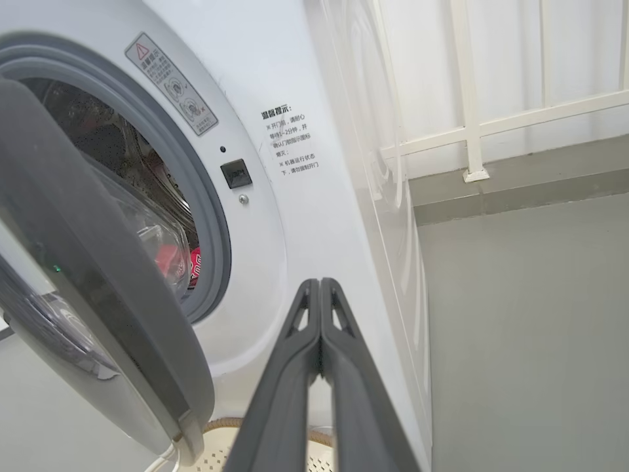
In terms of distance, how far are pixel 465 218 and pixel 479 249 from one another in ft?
0.663

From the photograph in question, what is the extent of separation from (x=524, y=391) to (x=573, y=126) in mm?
1025

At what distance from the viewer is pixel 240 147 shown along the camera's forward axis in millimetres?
268

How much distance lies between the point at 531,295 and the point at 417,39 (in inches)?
34.22

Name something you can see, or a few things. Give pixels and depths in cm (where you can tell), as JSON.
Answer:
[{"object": "white railing", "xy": [471, 98], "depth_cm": 103.3}, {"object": "door", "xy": [88, 276]}, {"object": "white washing machine", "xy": [297, 217], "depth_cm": 26.4}]

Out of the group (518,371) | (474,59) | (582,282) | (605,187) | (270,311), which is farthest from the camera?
(474,59)

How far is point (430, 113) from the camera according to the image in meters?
1.159

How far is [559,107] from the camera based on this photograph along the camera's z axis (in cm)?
99.3

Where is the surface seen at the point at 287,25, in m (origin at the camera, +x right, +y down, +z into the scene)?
(-0.017, -0.127, 0.203)

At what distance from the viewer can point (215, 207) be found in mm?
301

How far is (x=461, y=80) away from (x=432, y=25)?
20.5 centimetres

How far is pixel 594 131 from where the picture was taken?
1.097 metres

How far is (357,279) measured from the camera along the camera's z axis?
0.278 meters

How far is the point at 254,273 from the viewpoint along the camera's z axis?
330mm

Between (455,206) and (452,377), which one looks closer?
(452,377)

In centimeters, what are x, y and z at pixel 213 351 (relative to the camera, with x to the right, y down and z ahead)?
(-13.3, 15.2, 40.9)

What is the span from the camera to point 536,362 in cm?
54.2

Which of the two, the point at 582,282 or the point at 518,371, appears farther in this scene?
the point at 582,282
